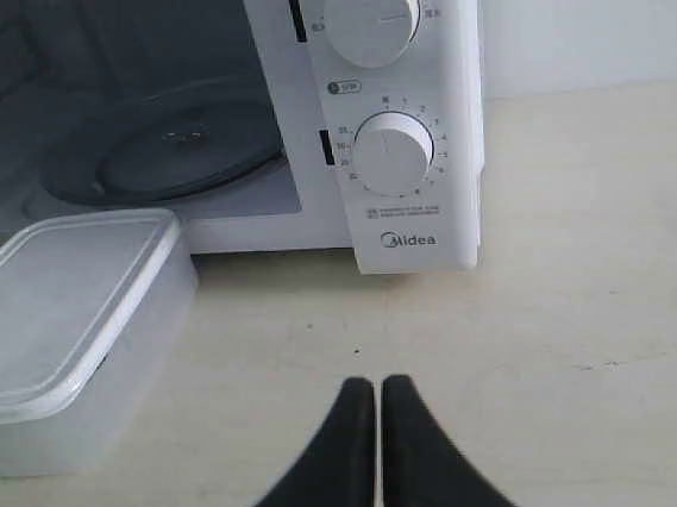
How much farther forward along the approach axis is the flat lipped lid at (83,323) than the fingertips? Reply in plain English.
The forward distance from the fingertips along the gripper's pointing direction to the flat lipped lid at (83,323) is 21.1cm.
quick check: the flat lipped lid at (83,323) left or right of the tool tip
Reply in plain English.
Compared with the jaws, the flat lipped lid at (83,323) is off to the left.
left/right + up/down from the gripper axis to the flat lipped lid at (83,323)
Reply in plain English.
To line the gripper up with the flat lipped lid at (83,323) in its own frame, it should move 17.1cm to the left and 8.0cm down.
